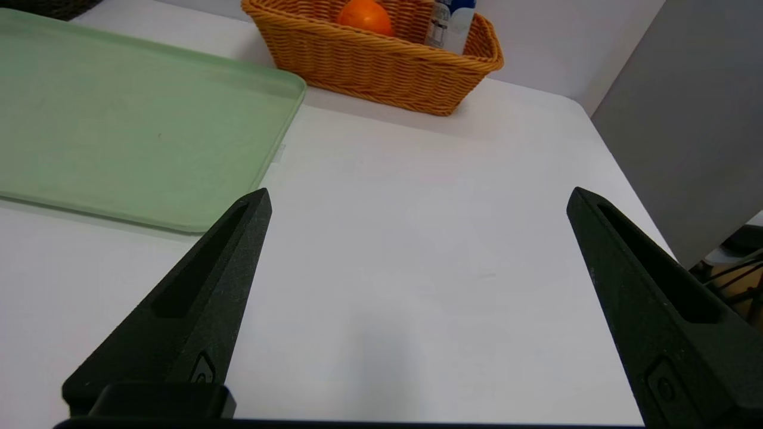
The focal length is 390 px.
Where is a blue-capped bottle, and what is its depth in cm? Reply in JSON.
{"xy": [449, 25], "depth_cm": 44.8}
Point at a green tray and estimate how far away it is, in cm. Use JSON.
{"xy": [144, 123], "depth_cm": 36.2}
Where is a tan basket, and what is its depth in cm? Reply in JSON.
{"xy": [382, 69], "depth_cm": 43.6}
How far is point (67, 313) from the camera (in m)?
0.23
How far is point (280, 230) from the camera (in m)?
0.30
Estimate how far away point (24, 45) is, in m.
0.41
